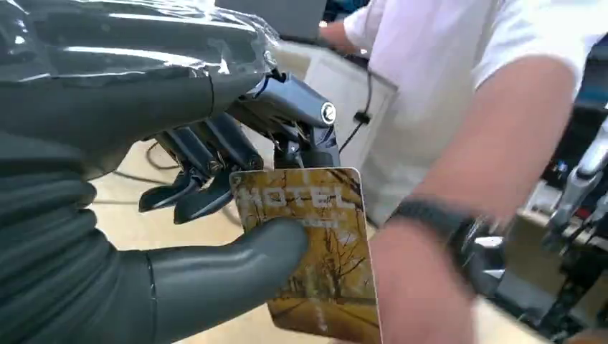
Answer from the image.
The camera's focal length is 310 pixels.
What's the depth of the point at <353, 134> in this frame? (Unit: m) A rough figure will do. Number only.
0.5
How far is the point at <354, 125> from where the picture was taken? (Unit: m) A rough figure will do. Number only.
0.5
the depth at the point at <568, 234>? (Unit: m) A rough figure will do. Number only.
1.9
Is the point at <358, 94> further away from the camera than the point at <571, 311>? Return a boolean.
False
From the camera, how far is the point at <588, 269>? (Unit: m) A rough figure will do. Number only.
1.7
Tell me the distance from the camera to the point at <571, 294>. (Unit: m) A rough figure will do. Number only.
1.8
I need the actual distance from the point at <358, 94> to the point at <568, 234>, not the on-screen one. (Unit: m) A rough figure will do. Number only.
2.2
